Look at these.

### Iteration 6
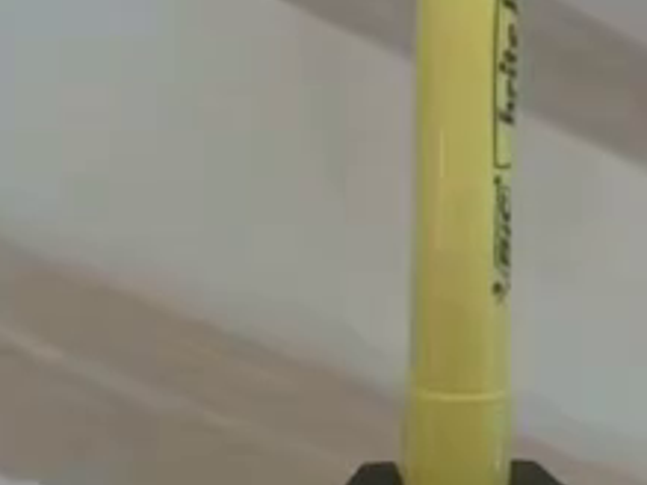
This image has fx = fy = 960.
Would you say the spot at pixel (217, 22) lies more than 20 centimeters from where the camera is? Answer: no
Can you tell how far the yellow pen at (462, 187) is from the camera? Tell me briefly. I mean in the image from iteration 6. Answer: That's 9.0 centimeters.
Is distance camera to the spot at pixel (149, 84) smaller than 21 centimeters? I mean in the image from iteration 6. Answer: yes

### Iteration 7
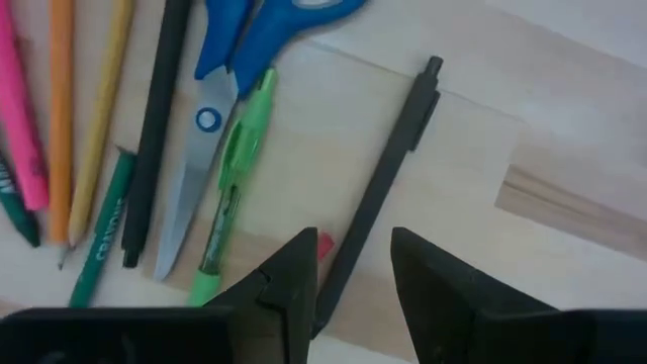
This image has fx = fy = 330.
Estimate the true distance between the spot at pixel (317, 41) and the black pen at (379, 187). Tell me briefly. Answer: 7.3 centimeters or so.
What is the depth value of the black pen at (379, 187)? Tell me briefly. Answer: The depth is 15.5 centimeters.

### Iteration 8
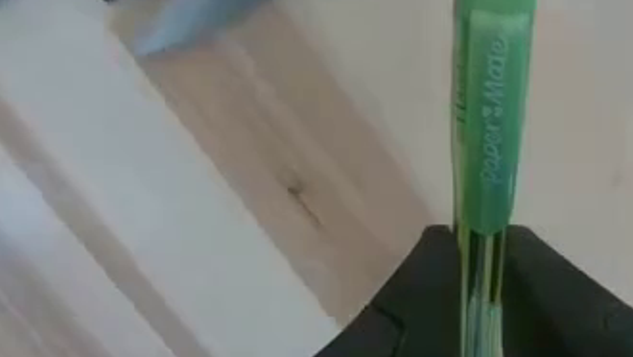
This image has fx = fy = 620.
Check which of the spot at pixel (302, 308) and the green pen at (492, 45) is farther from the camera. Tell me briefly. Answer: The spot at pixel (302, 308), by depth.
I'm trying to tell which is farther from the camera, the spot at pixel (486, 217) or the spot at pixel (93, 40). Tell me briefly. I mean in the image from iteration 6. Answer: I think the spot at pixel (93, 40).
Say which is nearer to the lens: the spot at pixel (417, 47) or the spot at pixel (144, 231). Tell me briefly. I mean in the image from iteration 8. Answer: I'd say the spot at pixel (417, 47).
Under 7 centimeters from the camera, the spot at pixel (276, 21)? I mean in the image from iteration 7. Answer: no
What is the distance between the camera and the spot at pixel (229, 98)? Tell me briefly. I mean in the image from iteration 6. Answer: About 16.1 centimeters.
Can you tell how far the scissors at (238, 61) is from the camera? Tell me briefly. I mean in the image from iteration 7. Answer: Maybe 14.2 centimeters.
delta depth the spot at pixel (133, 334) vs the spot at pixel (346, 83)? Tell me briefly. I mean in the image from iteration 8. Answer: It's 3.5 centimeters farther away.
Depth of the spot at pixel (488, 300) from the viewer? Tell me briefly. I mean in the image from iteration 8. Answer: 9.5 centimeters from the camera.
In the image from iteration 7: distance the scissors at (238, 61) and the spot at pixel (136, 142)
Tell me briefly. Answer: Close to 6.1 centimeters.
